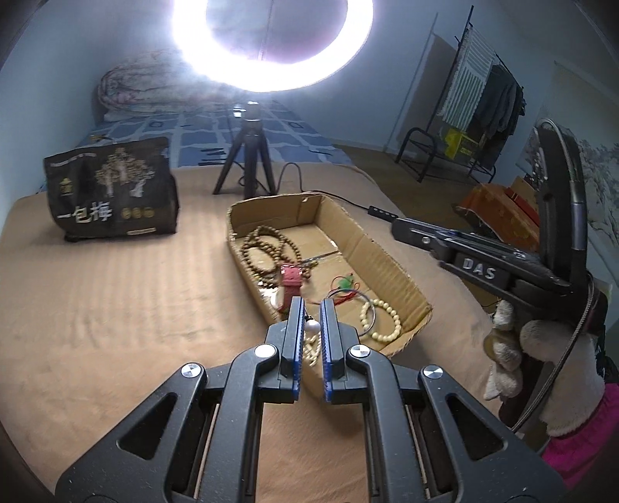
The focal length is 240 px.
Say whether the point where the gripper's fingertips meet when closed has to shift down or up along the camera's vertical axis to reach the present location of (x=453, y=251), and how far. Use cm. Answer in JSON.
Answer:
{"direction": "up", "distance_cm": 3.1}

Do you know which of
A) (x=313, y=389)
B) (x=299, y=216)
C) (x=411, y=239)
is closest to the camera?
(x=411, y=239)

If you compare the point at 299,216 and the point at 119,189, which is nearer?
the point at 119,189

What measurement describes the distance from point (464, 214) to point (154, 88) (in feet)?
6.571

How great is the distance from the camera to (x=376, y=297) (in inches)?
12.82

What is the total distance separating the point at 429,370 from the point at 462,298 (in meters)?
0.407

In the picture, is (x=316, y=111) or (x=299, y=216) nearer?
(x=299, y=216)

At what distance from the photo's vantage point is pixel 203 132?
0.683 metres

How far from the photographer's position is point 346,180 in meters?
0.600

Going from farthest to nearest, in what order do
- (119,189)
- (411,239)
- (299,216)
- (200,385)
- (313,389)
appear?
(299,216) → (119,189) → (313,389) → (411,239) → (200,385)

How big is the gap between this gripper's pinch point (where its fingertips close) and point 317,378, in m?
0.095

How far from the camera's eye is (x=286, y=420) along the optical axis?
0.620 feet

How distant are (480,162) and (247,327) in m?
2.743

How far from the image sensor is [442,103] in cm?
142.5

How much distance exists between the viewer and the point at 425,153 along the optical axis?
2194mm

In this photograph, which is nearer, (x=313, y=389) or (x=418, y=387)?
(x=418, y=387)

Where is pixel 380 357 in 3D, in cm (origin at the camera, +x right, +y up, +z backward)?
(2.5, -4.0, -7.6)

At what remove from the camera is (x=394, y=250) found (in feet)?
1.416

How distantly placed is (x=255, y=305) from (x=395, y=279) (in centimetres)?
18.5

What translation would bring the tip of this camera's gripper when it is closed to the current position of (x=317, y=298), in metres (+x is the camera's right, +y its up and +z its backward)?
(0.009, -0.036, -0.177)

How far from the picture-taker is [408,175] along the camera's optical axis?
1778 millimetres

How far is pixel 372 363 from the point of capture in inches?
2.88

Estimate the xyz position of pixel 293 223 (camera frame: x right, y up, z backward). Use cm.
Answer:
(-2.8, 3.5, -40.1)

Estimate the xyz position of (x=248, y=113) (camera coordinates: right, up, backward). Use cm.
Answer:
(-9.1, 19.0, -30.3)

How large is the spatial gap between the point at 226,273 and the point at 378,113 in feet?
6.550

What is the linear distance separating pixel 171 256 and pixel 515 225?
1.750 meters

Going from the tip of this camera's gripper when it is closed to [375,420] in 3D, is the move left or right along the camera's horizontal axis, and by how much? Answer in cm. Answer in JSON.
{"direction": "right", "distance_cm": 1.8}
